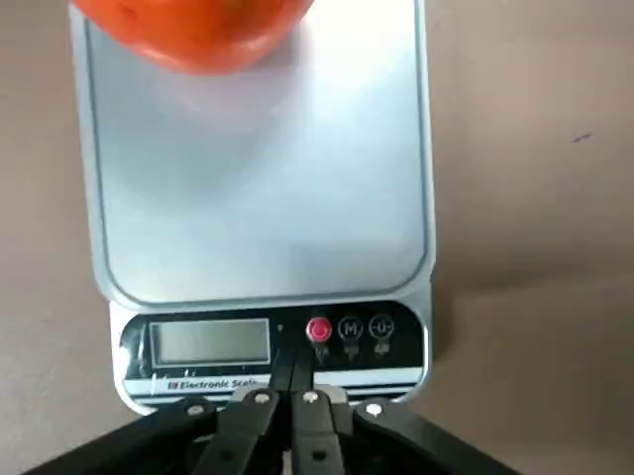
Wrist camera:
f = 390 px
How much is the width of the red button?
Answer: 12mm
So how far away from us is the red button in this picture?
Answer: 183mm
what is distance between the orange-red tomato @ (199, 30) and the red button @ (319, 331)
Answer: 131mm
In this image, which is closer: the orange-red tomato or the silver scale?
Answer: The orange-red tomato
